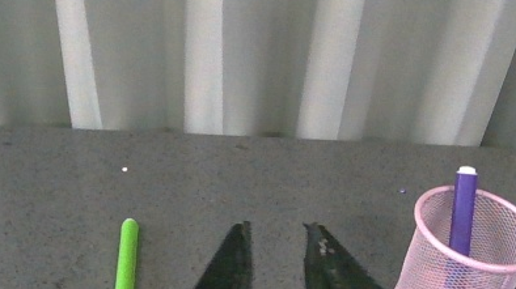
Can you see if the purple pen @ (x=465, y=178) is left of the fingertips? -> Nope
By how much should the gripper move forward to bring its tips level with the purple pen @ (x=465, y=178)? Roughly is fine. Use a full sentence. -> The remaining forward travel before the fingers are even with the purple pen @ (x=465, y=178) is 10 inches.
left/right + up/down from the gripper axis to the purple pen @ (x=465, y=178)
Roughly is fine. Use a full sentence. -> To line the gripper up with the purple pen @ (x=465, y=178) in its own frame, it should move 7 inches right and 6 inches down.
